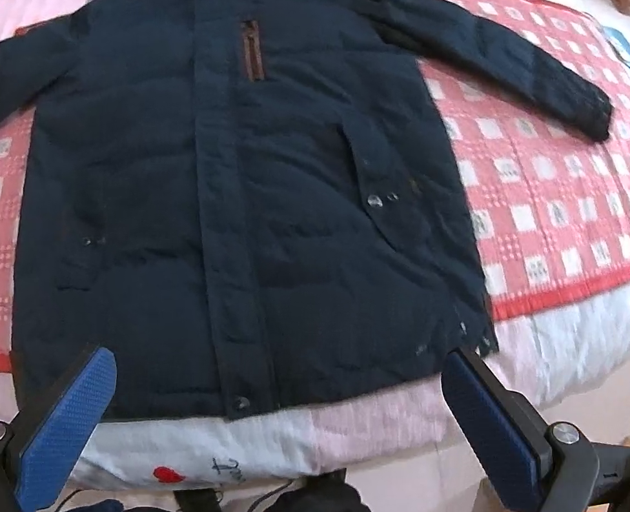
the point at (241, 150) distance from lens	43.9 cm
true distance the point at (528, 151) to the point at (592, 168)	14.0 cm
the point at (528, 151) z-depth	51.4 cm
